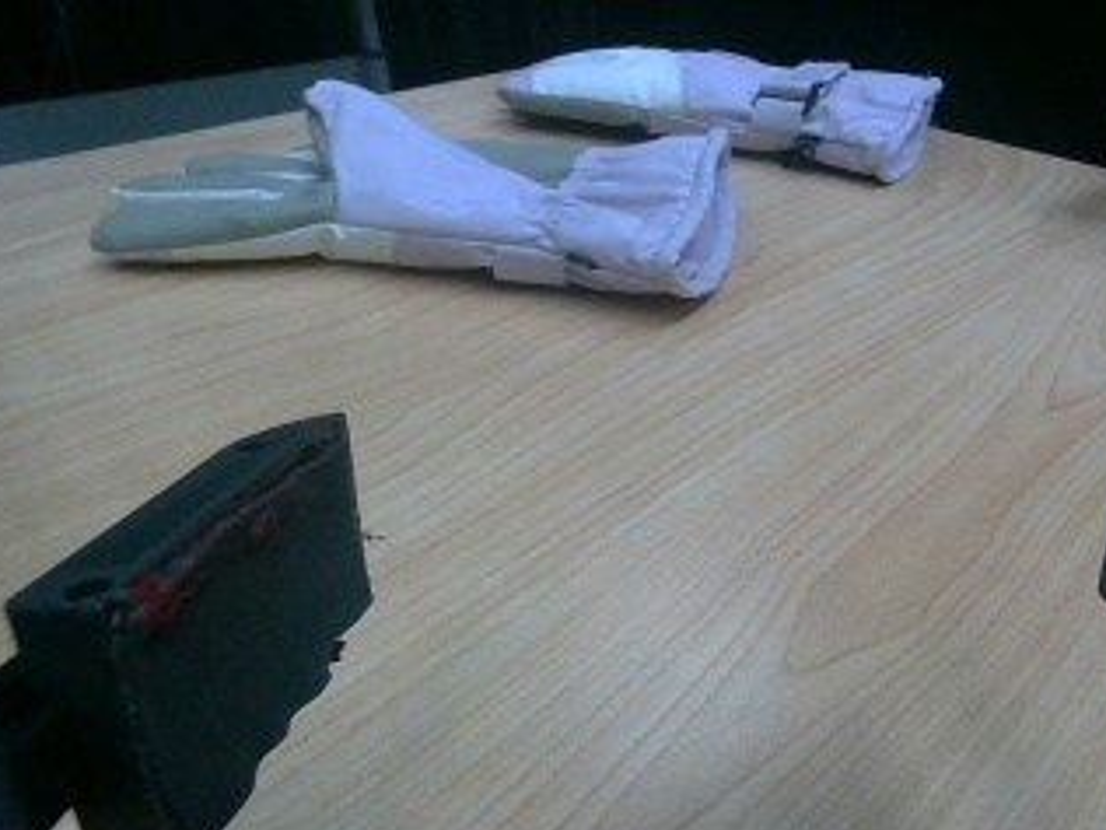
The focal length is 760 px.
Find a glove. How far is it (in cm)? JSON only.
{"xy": [824, 113], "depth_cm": 37.4}
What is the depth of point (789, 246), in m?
0.318
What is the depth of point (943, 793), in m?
0.132
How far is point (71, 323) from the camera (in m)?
0.260
